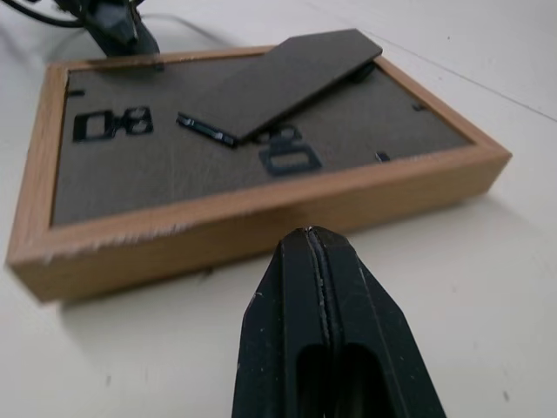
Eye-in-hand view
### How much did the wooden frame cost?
The photo can't tell us.

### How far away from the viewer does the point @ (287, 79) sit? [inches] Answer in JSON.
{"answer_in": 6.5}

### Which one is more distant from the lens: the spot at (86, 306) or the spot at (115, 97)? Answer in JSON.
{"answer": "spot at (115, 97)"}

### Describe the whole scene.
A wood-edged frame with a dark grey back lies on a pale surface, with black metal fittings attached to it and a flat grey support leg on top. A dark gripper points in from the bottom of the view, and another dark object with a cable is partly visible at the top left.

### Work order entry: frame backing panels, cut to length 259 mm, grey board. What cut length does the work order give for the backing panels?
259 mm

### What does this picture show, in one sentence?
It shows the back of a wooden picture frame lying on a light surface, seen from just behind a dark gripper.

